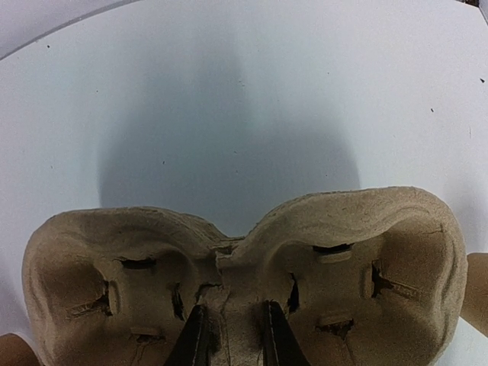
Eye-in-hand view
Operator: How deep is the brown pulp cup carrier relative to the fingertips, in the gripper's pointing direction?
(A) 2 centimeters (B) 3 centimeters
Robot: (B)
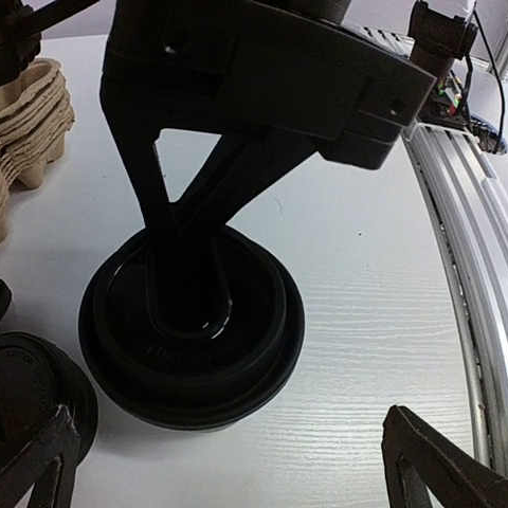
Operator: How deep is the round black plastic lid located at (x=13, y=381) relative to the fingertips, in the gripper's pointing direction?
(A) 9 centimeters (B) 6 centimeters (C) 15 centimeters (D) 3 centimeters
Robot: (B)
